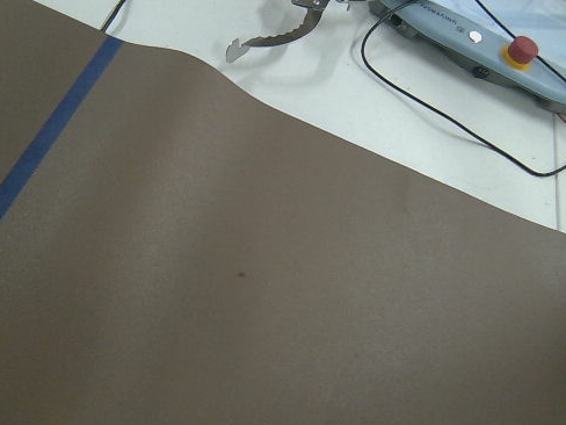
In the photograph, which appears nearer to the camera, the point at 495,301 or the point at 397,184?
the point at 495,301

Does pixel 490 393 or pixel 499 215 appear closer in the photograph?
pixel 490 393

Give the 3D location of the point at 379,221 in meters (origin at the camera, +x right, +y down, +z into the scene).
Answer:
(0.057, 0.005, 0.320)

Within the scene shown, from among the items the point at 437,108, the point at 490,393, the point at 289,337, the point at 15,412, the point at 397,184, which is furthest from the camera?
the point at 437,108

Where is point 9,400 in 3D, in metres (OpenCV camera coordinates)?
(-0.109, 0.075, 0.210)

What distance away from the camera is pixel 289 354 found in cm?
25.9

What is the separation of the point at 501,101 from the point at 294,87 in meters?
0.249

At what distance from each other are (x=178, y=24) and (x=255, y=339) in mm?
348

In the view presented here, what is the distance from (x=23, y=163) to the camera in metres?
0.264

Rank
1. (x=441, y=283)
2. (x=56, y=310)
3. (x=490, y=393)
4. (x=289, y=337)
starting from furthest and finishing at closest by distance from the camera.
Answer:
(x=441, y=283) → (x=490, y=393) → (x=289, y=337) → (x=56, y=310)

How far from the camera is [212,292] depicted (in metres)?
0.262

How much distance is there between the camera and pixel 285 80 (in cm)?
50.9

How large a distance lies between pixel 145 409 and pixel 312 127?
7.64 inches

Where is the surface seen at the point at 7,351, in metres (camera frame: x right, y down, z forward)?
(-0.114, 0.057, 0.219)

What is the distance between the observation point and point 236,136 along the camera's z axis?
31.6 centimetres

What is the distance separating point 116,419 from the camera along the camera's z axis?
0.721ft

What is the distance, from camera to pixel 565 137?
1.994 feet

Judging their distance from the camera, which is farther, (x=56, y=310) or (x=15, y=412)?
(x=56, y=310)

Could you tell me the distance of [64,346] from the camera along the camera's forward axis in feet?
0.745

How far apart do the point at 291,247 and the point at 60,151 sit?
130 millimetres

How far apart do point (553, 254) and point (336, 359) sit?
6.93 inches

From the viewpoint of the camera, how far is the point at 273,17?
0.547m

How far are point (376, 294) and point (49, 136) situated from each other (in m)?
0.191
